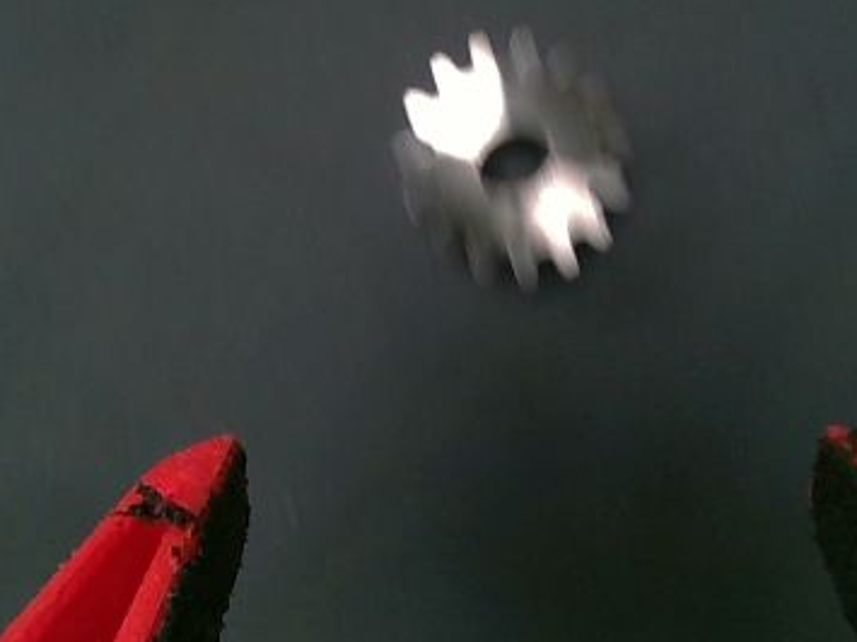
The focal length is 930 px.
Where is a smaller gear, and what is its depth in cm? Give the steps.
Location: (529, 112)
Opposite edges: (437, 86), (609, 245)
Size in the image = √((609 − 437)² + (245 − 86)²) = 234 px
True size ≈ 5.5 cm
Distance from the camera = focal length × true size ÷ size in the image = 930 × 5.5 ÷ 234 = 21.9 cm
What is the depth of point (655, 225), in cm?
22.7
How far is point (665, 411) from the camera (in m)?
0.230
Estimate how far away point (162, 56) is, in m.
0.224
